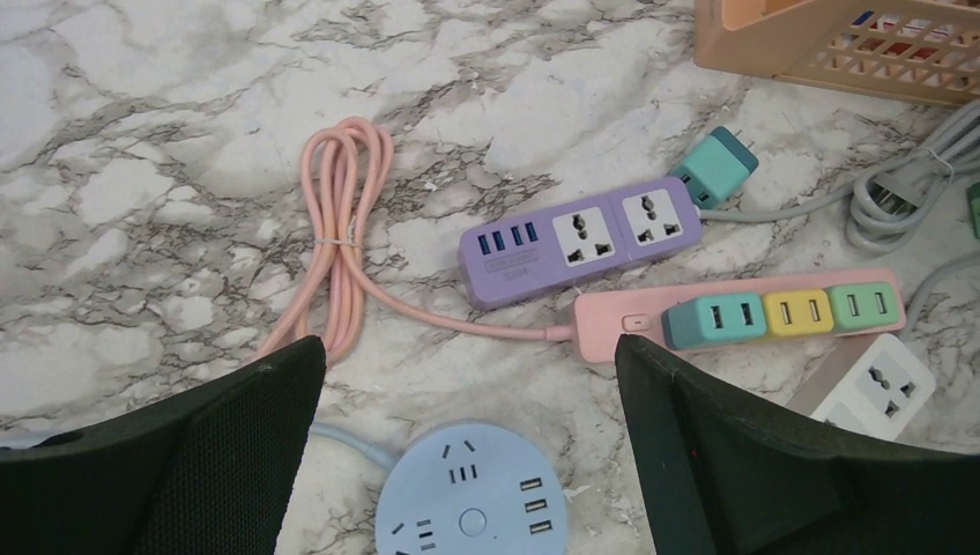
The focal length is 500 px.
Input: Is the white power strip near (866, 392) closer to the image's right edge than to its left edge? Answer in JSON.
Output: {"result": "yes"}
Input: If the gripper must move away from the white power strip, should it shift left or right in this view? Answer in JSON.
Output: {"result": "left"}
